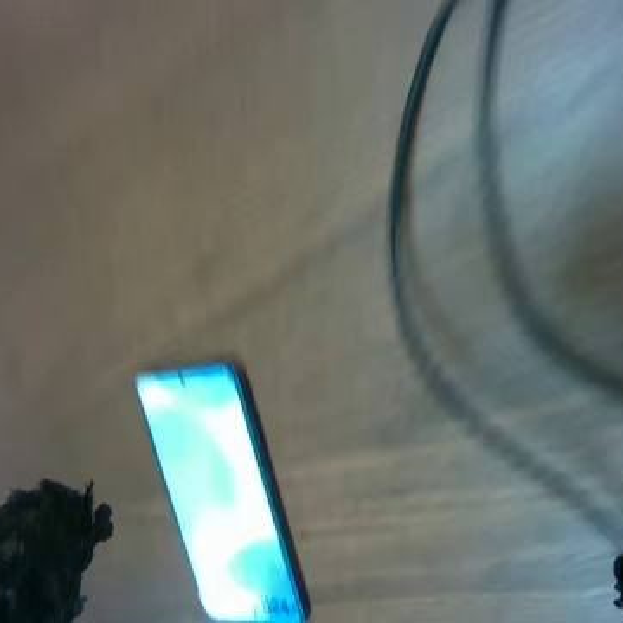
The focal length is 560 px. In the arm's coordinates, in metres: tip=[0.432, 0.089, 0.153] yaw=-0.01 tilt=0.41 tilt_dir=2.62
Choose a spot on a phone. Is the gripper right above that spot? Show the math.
Phone: pixel (196, 398)
Where the gripper would land: (504, 307)
Gap right in the picture: about -0.165 m
Gap up in the picture: about -0.068 m
Picture right, in the arm's axes = (cos(yaw), sin(yaw)) = (cos(-0.01), sin(-0.01)) = (1.000, -0.010)
Picture up, in the arm's axes = (-sin(yaw), cos(yaw)) = (0.010, 1.000)
Move = gap right * picture right + gap up * picture up = -0.165 * (1.000, -0.010) + (-0.068) * (0.010, 1.000) = (-0.166, -0.066) m
Target = tip + move = (0.432, 0.089) + (-0.166, -0.066) = (0.266, 0.023) m
Length of the move = sqrt((-0.166)^2 + (-0.066)^2) = 0.179 m
Lined up (within 0.02 m)? 0.179 >= 0.02, so no
